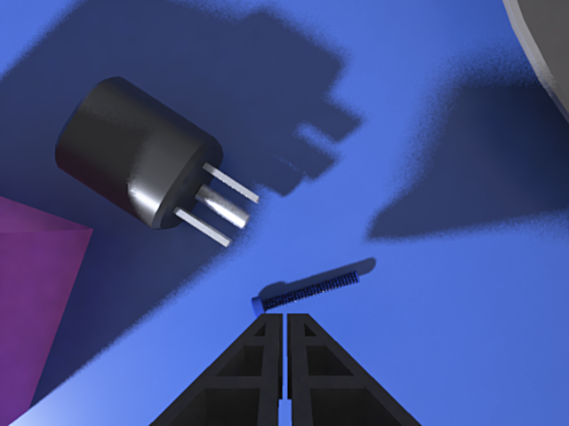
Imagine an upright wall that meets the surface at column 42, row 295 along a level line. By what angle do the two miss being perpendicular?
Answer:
Roughly 90 deg.
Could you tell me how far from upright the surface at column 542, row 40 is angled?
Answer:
Roughly 61 deg.
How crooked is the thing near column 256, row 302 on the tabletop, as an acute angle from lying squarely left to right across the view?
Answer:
Roughly 17 deg.
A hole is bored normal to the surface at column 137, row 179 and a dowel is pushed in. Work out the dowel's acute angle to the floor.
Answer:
Roughly 81 deg.
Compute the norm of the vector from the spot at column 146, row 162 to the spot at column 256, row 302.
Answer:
Roughly 5.1 cm.
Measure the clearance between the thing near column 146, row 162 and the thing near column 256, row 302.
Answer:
Roughly 2.1 cm.
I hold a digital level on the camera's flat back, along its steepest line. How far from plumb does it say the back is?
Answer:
Roughly 89 deg.
